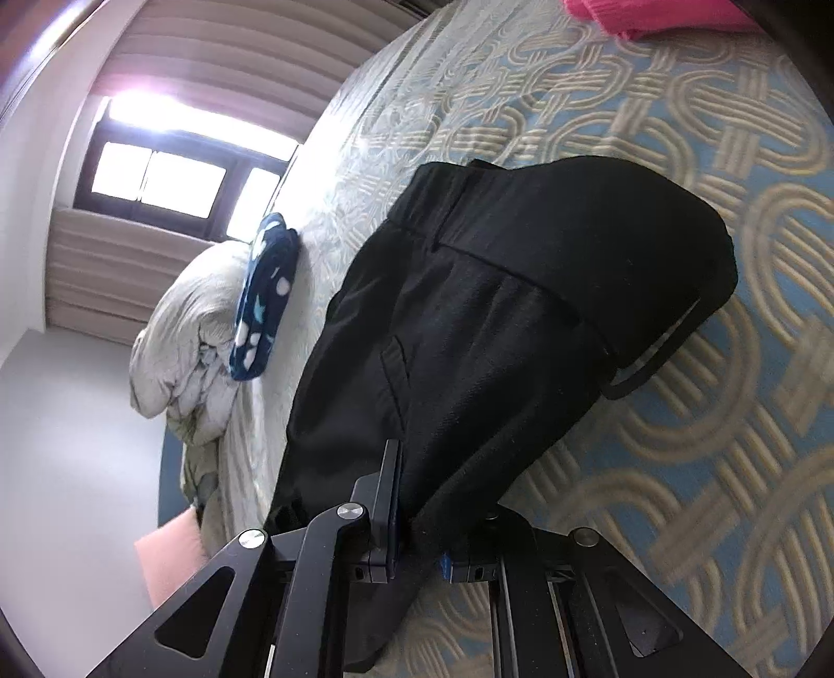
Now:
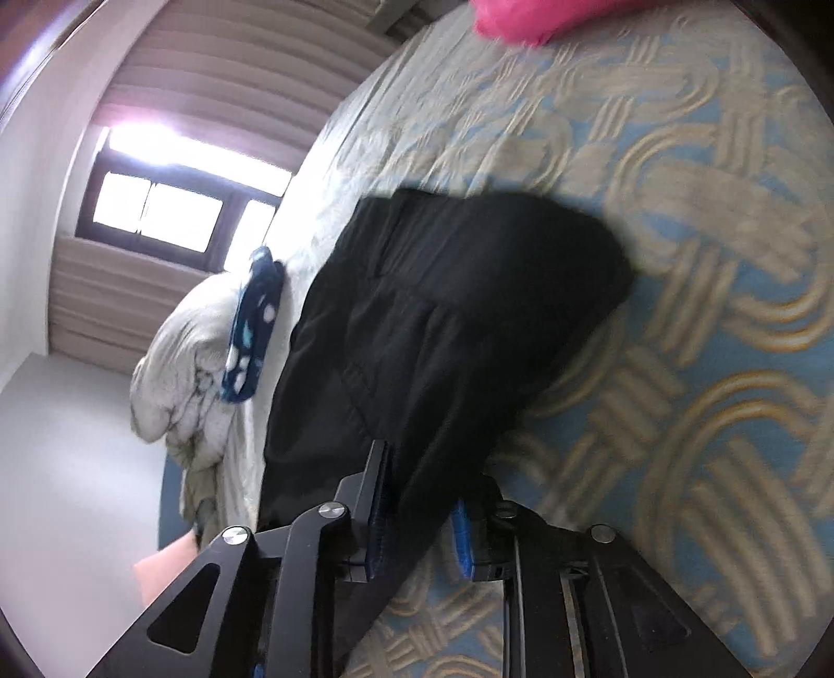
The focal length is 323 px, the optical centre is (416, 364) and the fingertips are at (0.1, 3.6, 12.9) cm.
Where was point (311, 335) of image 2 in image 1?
[354, 307]
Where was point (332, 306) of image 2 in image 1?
[380, 277]
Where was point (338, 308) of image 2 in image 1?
[387, 280]
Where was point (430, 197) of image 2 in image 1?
[506, 171]
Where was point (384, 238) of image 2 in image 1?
[447, 207]
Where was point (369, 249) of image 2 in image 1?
[428, 218]
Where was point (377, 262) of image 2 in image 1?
[436, 232]
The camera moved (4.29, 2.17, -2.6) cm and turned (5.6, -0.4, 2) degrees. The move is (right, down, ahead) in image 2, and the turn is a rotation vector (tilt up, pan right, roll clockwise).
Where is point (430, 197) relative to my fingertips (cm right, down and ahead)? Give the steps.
Match in image 1: (506, 171)
Lens distortion: too large to triangulate
Depth by eye ≈ 17.4 cm
Right of the camera ≈ 0.8 cm
Down from the camera ≈ -9.9 cm
Offset = (right, down, depth) - fingertips = (0.8, -9.9, 17.4) - (0.1, 3.6, 12.9) = (0.7, -13.5, 4.5) cm
Would the fingertips close on that exact spot? no
